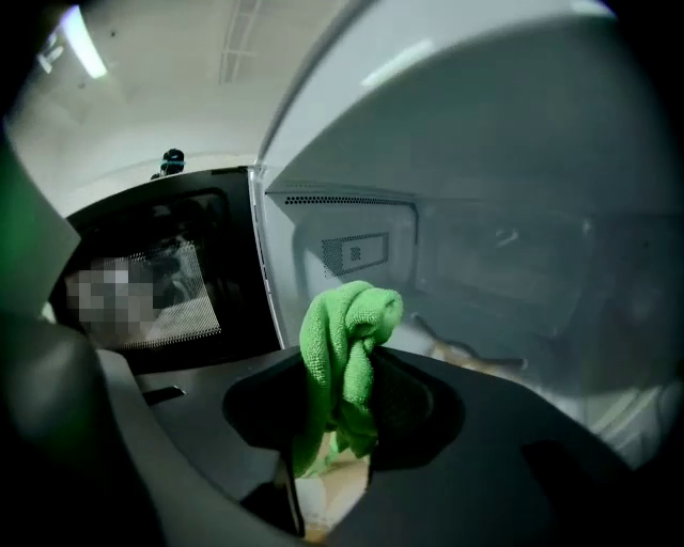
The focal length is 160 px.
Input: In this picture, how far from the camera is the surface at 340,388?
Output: Looks like 8.0 cm.
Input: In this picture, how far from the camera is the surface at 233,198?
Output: Looks like 12.8 cm.
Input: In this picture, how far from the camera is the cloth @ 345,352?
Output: Looks like 8.5 cm.
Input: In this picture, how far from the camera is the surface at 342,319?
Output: Looks like 9.3 cm.
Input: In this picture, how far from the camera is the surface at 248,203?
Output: Looks like 13.6 cm.
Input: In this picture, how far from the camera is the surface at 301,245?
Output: Looks like 17.7 cm.
